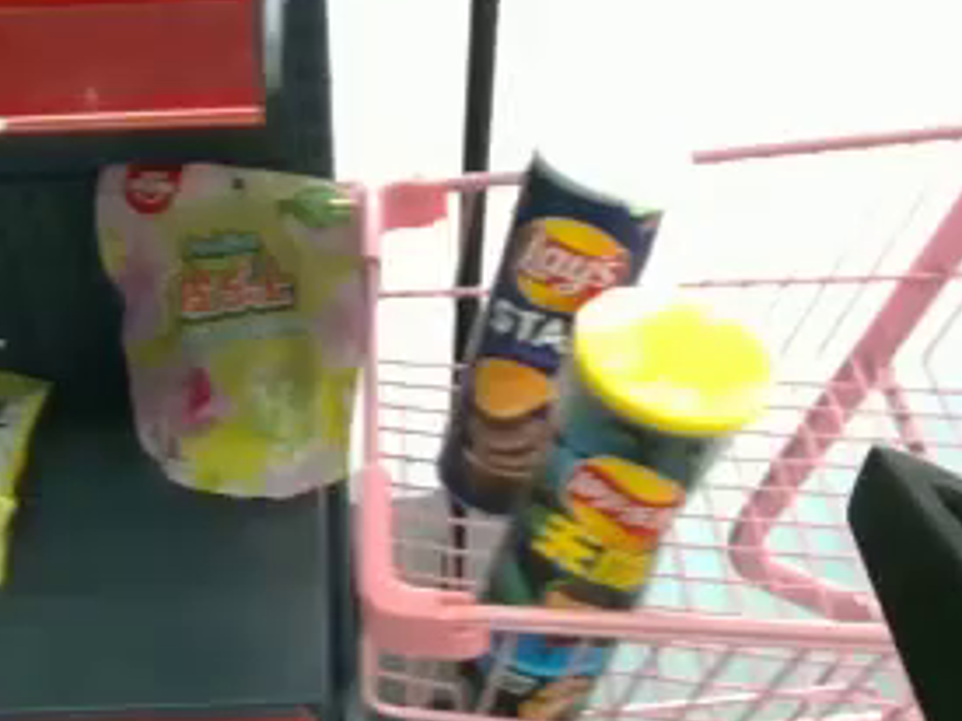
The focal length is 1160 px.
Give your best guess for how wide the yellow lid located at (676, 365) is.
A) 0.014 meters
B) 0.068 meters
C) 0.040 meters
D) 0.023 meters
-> B) 0.068 meters
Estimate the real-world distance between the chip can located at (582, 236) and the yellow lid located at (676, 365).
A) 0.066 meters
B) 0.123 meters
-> B) 0.123 meters
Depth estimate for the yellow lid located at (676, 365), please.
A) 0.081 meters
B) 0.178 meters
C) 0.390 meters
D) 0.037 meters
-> C) 0.390 meters
